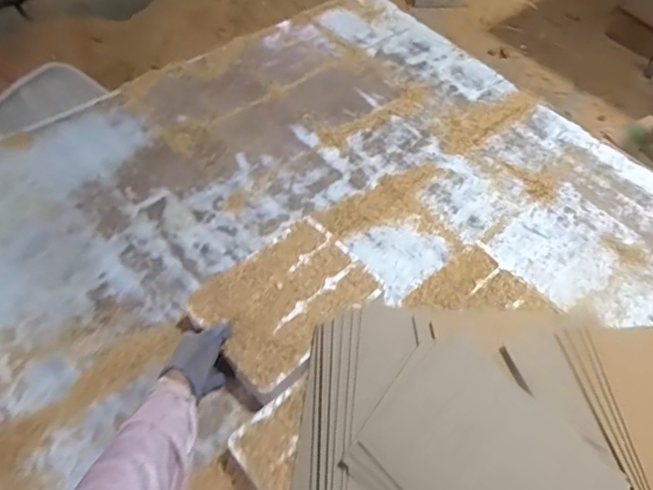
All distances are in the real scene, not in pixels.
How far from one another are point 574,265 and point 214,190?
0.676m

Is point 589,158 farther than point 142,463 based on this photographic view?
Yes

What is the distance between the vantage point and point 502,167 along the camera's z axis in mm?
982

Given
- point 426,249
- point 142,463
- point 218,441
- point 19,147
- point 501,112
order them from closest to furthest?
point 142,463 → point 218,441 → point 426,249 → point 19,147 → point 501,112

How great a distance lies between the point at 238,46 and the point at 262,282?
2.251ft

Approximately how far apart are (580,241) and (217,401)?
69.6cm

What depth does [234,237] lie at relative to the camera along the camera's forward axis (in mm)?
865

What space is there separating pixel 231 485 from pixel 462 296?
40.7cm

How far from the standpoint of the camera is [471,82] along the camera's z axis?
44.44 inches

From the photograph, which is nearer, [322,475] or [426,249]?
[322,475]

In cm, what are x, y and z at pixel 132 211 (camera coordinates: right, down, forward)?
(-34.3, -6.0, 90.1)

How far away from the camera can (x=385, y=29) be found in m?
1.239

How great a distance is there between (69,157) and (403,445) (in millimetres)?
798

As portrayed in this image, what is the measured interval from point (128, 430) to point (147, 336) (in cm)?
25.1

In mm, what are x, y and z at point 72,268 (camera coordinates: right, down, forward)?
(-404, 37, 815)

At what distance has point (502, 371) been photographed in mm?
569

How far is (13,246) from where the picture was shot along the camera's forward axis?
85.7cm

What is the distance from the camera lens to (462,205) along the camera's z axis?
3.017ft

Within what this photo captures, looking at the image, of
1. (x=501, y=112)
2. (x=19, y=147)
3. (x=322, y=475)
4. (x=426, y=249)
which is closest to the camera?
(x=322, y=475)

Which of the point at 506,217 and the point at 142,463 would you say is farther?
the point at 506,217

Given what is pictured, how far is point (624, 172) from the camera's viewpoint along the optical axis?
0.985 m

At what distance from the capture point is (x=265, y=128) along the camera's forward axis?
3.344 feet

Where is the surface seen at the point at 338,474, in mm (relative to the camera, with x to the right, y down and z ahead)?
(15, 256, 548)
